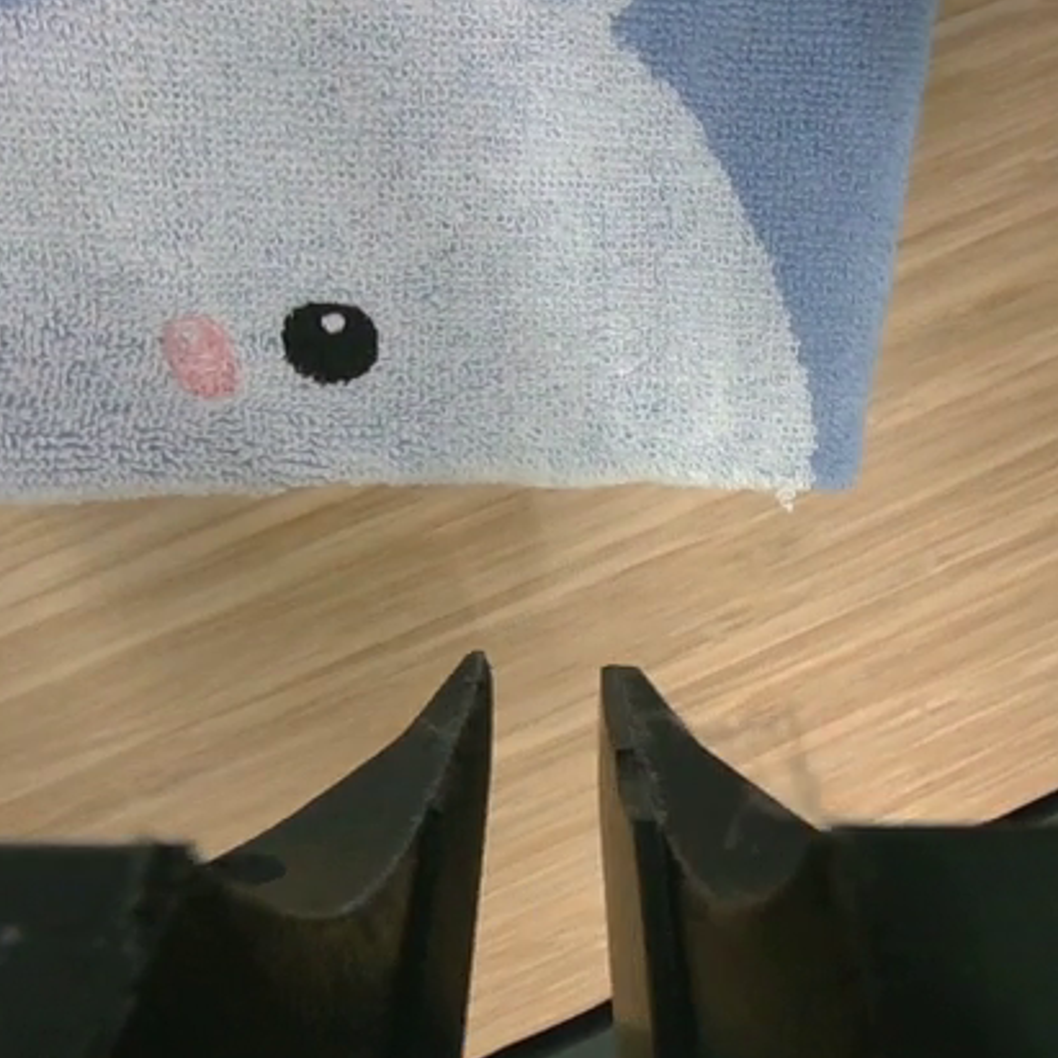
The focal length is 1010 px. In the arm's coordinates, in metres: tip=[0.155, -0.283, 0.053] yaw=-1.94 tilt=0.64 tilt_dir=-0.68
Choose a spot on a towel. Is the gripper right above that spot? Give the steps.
Towel: pixel (129, 214)
Where the gripper would land: (503, 593)
Error right in the image ≈ -0.056 m
Error up in the image ≈ 0.066 m
Image right, in the arm's axes = (cos(yaw), sin(yaw)) = (cos(-1.94), sin(-1.94)) = (-0.361, -0.933)
Image up, in the arm's axes = (-sin(yaw), cos(yaw)) = (0.933, -0.361)
Move = error right × image right + error up × image up = -0.056 × (-0.361, -0.933) + 0.066 × (0.933, -0.361) = (0.082, 0.028) m
New position = tip + move = (0.155, -0.283) + (0.082, 0.028) = (0.237, -0.255) m
Length of the move = √(0.082² + 0.028²) = 0.087 m
Lined up (within 0.02 m)? 0.087 ≥ 0.02, so no
